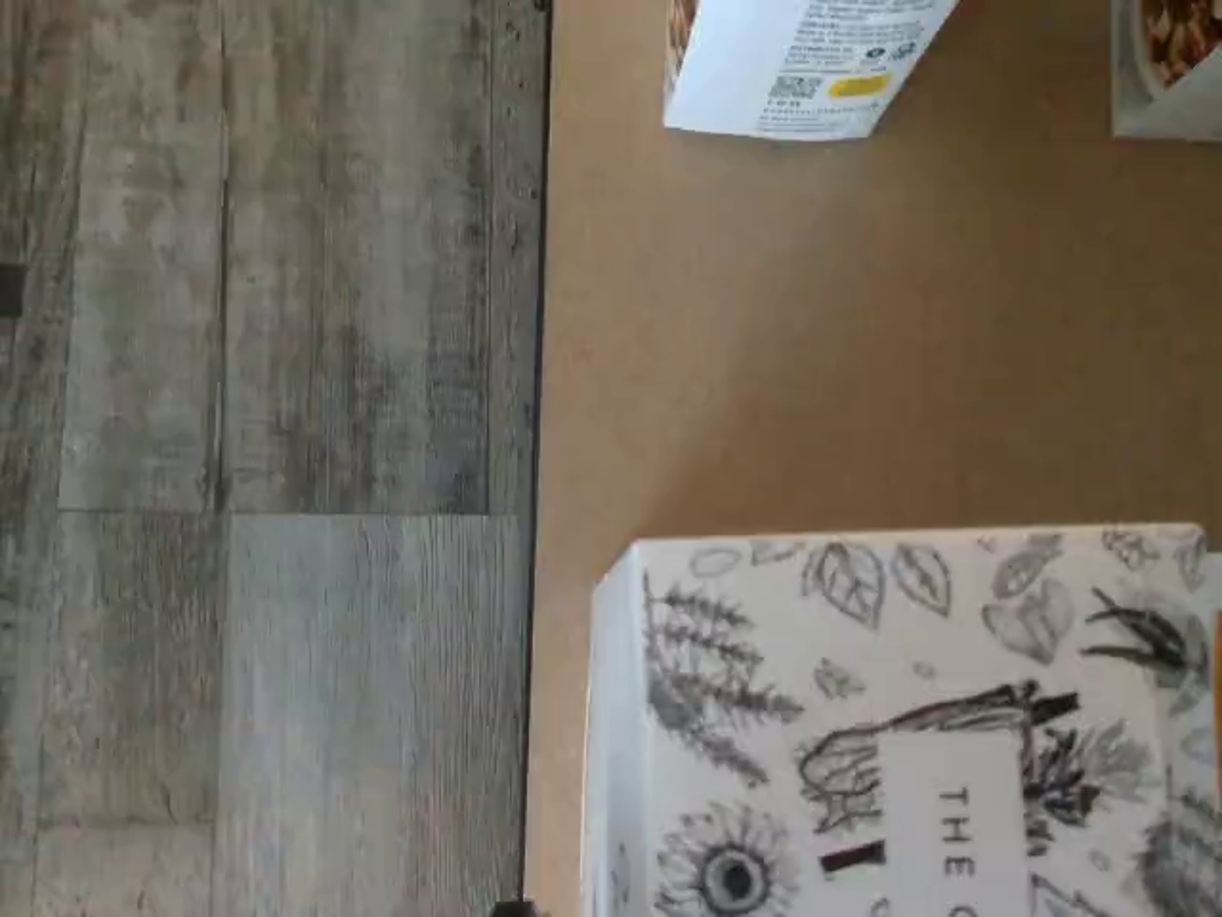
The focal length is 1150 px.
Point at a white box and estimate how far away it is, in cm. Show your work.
Position in the image: (778, 67)
Edges: (667, 70), (911, 70)
Apparent size = 911 - 667 = 244 px
Actual size ≈ 6.0 cm
Distance from the camera = focal length × actual size / apparent size = 1150 × 6.0 / 244 = 28.3 cm
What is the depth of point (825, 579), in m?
0.124
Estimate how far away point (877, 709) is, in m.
0.122
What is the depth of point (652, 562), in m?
0.126
